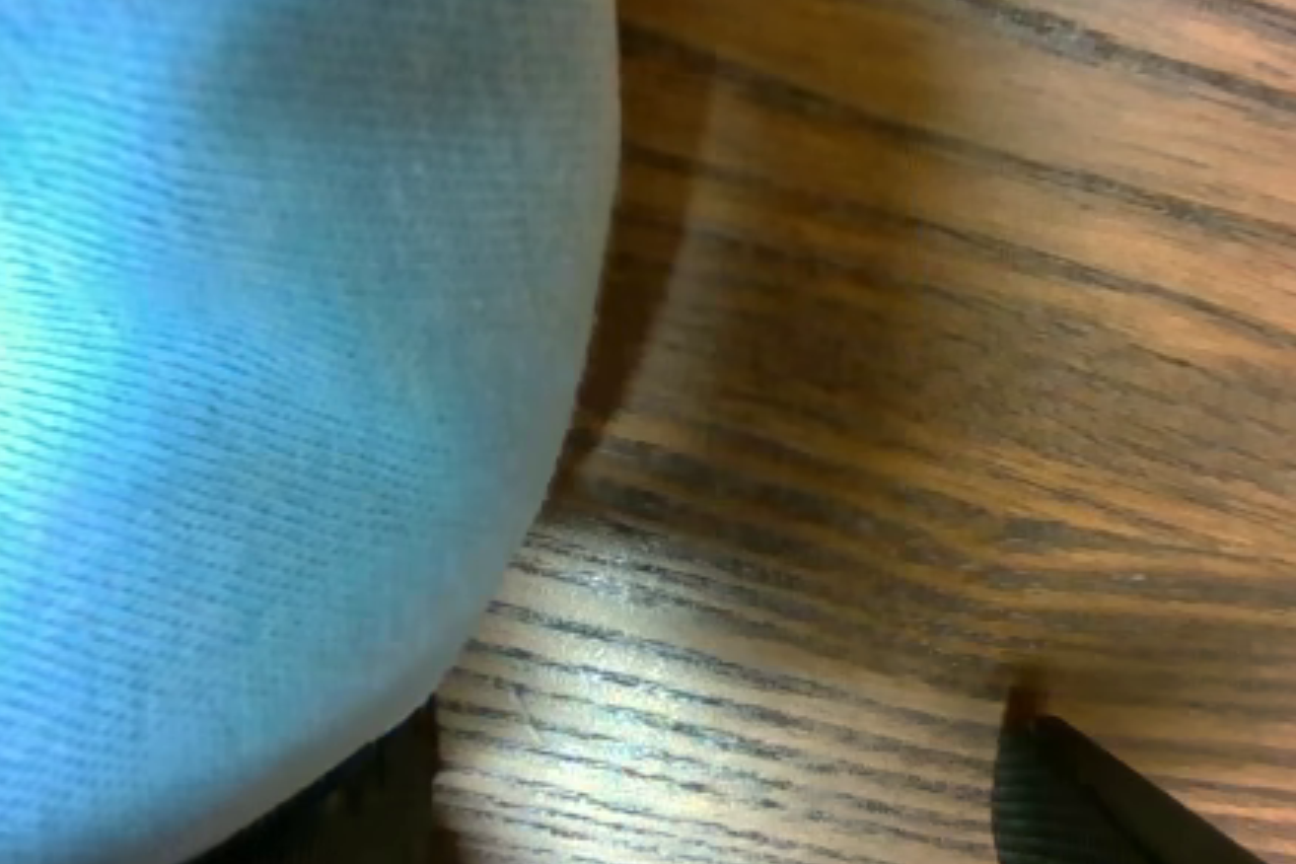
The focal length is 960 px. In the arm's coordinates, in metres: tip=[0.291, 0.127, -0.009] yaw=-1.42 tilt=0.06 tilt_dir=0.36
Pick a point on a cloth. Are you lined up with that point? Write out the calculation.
Cloth: pixel (193, 122)
Where the gripper would land: (706, 743)
Offset right in the image ~ -0.030 m
Offset up in the image ~ 0.062 m
Image right, in the arm's axes = (cos(yaw), sin(yaw)) = (cos(-1.42), sin(-1.42)) = (0.150, -0.989)
Image up, in the arm's axes = (-sin(yaw), cos(yaw)) = (0.989, 0.150)
Move = offset right * image right + offset up * image up = -0.030 * (0.150, -0.989) + 0.062 * (0.989, 0.150) = (0.057, 0.039) m
New position = tip + move = (0.291, 0.127) + (0.057, 0.039) = (0.348, 0.166) m
Length of the move = sqrt(0.057**2 + 0.039**2) = 0.069 m
Lined up (within 0.02 m)? 0.069 >= 0.02, so no
